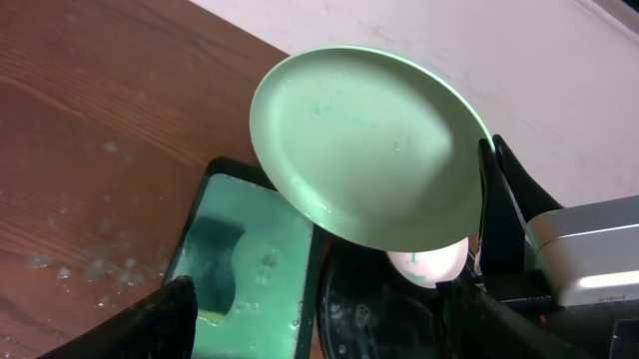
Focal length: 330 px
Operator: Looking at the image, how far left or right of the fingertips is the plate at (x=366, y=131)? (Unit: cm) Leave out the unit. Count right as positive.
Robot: +3.3
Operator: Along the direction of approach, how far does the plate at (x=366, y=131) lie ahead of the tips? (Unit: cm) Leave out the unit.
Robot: 15.5
